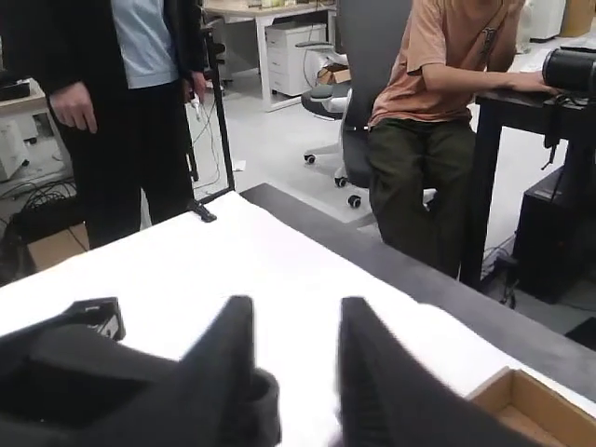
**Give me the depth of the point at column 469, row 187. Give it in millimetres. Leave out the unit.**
1362

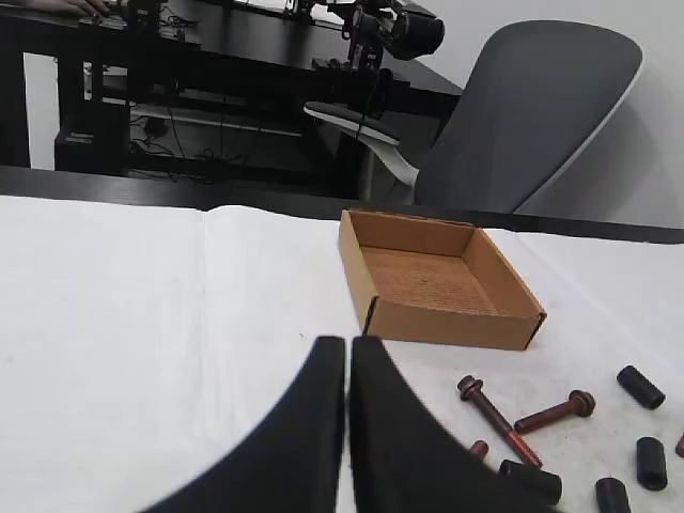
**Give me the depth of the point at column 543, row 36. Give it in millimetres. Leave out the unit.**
1058

